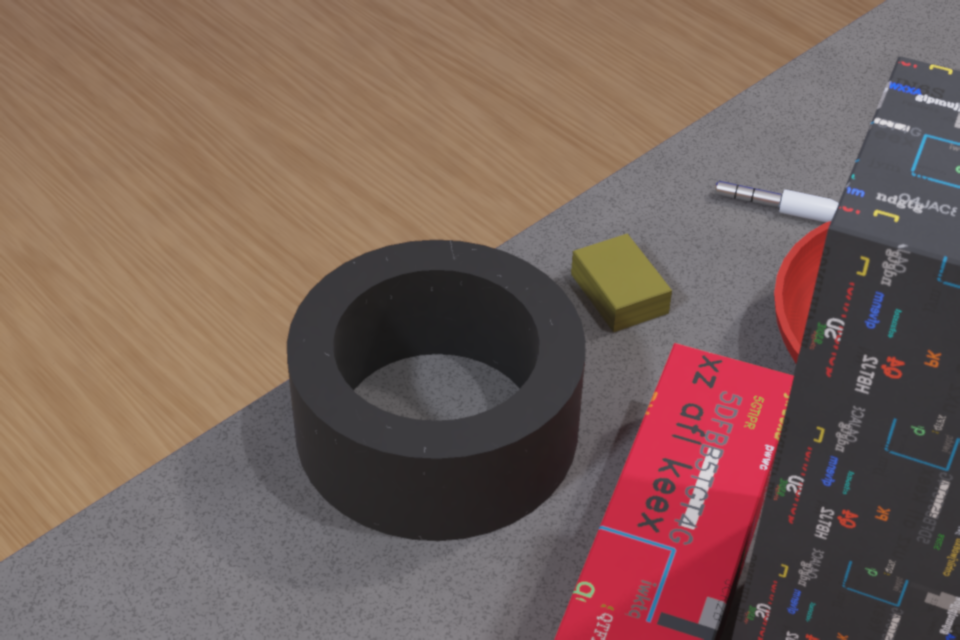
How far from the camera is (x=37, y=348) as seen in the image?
1.865 m

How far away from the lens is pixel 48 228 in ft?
6.588

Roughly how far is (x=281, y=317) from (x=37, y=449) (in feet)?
1.070

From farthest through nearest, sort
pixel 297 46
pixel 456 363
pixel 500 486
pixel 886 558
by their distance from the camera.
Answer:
pixel 297 46 → pixel 456 363 → pixel 500 486 → pixel 886 558

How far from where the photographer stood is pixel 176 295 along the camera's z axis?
75.93 inches

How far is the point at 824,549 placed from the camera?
0.443 meters

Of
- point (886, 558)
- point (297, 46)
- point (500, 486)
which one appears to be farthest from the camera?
point (297, 46)

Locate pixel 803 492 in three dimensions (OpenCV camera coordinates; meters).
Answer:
(0.088, 0.047, 0.431)

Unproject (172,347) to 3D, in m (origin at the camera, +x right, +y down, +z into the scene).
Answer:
(-0.362, 0.032, 1.869)

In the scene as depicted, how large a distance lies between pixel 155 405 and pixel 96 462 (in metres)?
0.099

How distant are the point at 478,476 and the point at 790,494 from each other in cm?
15.1

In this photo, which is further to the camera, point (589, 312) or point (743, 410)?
point (589, 312)

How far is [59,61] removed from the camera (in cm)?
224.9

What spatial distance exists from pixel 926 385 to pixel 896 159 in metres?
0.055

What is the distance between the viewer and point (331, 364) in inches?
22.68

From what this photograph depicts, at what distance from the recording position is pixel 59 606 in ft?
1.835

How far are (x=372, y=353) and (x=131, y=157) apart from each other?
155.2 centimetres

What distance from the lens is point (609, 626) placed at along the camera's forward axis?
0.511m

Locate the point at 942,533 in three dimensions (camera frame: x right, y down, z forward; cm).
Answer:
(12.2, 5.6, 42.0)

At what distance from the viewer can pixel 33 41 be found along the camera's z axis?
2280mm

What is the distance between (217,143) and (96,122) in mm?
174

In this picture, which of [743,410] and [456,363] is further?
[456,363]
